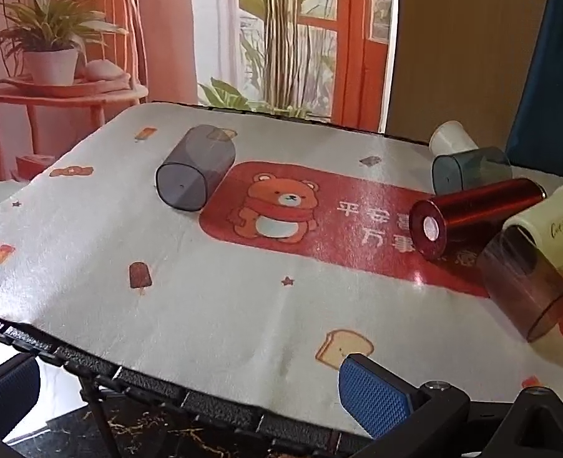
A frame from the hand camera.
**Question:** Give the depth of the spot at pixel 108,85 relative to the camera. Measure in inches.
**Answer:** 36.3 inches

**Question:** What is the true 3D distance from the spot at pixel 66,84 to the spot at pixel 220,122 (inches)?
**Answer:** 17.7 inches

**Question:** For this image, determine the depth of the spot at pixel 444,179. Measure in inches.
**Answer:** 22.0 inches

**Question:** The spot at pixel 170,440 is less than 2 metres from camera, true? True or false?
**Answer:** True

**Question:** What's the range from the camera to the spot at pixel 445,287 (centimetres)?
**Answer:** 44.6 centimetres

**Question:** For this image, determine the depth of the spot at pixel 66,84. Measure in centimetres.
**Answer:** 91.8 centimetres

